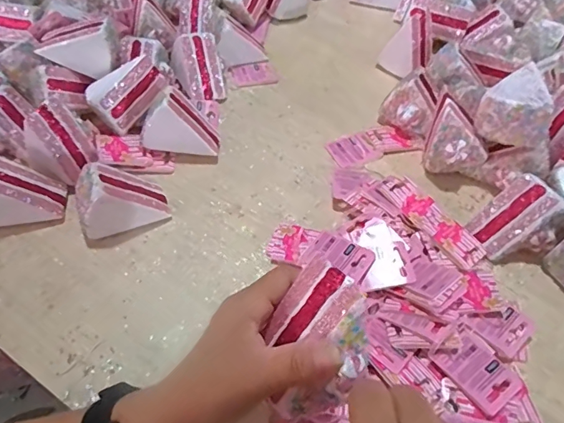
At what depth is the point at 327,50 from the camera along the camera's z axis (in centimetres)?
72.9

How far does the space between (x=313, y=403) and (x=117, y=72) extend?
1.461ft

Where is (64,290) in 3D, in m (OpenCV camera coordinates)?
(-0.212, 0.077, 0.437)

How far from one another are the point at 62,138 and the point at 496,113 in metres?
0.466

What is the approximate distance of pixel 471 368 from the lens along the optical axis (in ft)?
1.316

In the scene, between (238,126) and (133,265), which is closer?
(133,265)

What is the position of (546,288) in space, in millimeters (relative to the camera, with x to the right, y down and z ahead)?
(269, 79, 482)

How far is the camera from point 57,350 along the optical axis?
1.310 feet

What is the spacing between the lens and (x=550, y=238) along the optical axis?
18.80 inches

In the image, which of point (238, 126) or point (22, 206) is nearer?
point (22, 206)

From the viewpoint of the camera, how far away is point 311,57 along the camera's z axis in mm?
713

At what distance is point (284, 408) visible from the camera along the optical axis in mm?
271

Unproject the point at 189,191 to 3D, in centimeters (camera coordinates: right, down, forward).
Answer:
(-10.6, -2.3, 52.4)

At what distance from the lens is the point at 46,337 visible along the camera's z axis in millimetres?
407

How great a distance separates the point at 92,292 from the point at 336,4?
2.100ft

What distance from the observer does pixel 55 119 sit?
0.477 m

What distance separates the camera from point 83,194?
1.457 ft

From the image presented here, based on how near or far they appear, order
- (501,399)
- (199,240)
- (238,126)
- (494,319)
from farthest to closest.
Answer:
1. (238,126)
2. (199,240)
3. (494,319)
4. (501,399)

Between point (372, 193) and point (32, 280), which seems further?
point (372, 193)

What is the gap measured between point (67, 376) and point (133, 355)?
5.6 cm

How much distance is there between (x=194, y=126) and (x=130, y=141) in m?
0.081

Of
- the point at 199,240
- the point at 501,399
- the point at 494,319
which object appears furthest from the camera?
the point at 199,240

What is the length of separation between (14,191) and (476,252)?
48.1 cm
